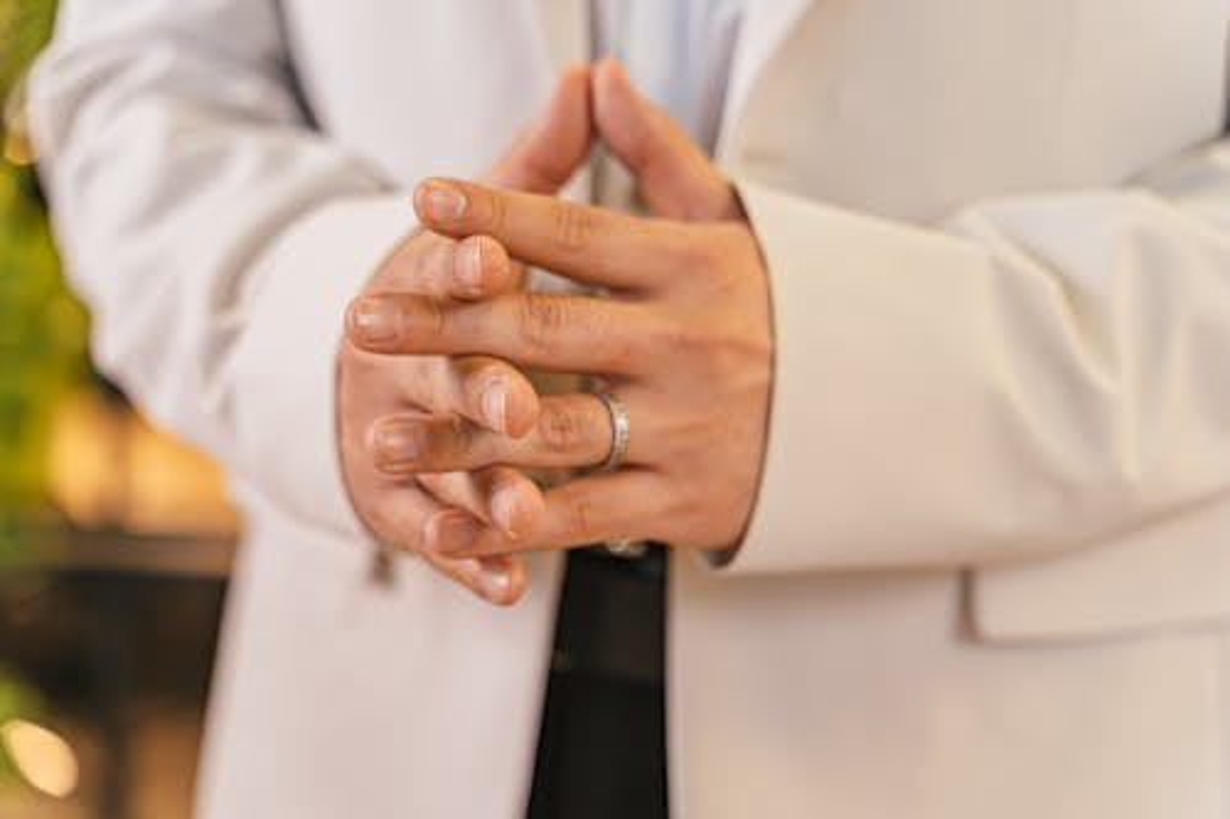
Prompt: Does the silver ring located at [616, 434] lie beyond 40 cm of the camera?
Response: yes

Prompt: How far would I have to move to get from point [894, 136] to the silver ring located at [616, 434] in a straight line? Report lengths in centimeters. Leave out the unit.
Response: 14.9

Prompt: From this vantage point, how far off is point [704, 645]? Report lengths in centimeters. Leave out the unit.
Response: 80.4

